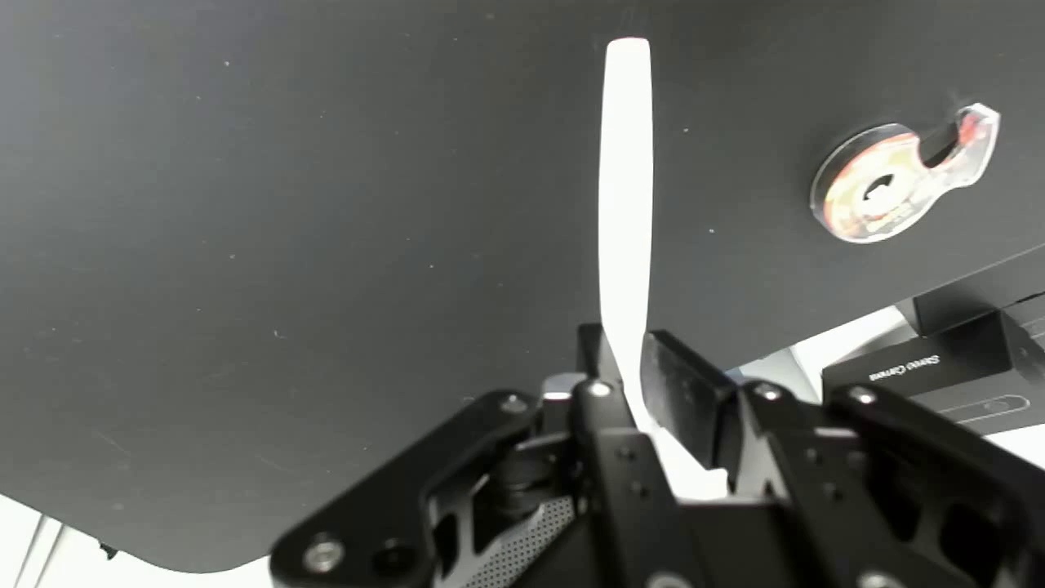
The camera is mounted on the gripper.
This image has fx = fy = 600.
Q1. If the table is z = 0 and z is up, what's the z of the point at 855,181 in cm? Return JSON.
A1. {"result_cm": 1.7}

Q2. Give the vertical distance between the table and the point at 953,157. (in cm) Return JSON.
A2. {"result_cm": 1.5}

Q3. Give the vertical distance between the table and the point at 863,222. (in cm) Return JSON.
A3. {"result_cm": 1.9}

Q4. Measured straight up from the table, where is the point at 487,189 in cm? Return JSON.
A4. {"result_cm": 0.0}

